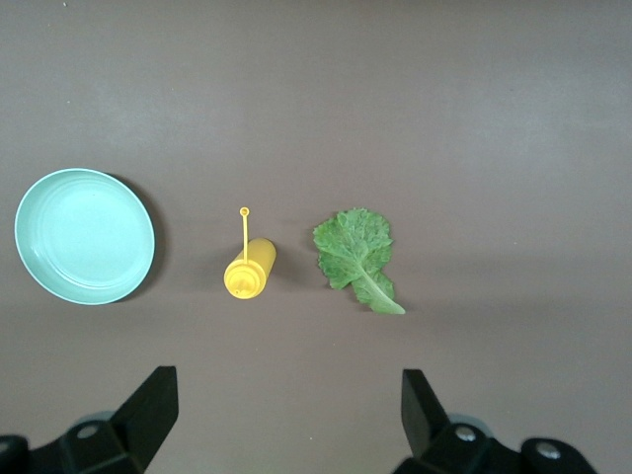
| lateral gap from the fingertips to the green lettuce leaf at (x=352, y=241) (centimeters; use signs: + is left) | -6.3 |
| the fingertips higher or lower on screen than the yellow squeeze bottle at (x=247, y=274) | lower |
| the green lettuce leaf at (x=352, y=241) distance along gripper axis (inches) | 15.4 |
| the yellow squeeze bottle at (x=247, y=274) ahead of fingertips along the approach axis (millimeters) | 257 |
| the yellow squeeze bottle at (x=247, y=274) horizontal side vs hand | left |
